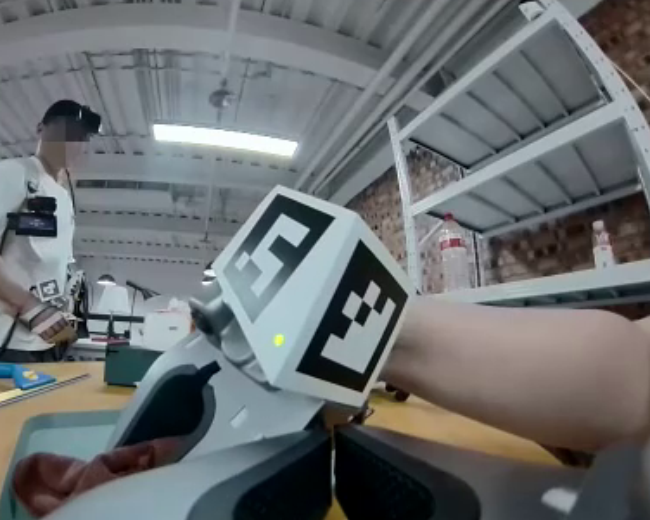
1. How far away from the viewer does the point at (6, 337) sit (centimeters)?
35.0 centimeters from the camera.
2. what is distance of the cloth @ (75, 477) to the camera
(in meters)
Roughly 0.066 meters.
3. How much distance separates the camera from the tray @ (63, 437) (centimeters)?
About 12.9 centimeters.
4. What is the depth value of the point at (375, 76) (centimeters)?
Somewhere near 189.3 centimeters.
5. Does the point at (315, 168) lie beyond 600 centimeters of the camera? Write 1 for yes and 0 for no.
0
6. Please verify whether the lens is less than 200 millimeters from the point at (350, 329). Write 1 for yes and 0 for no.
1
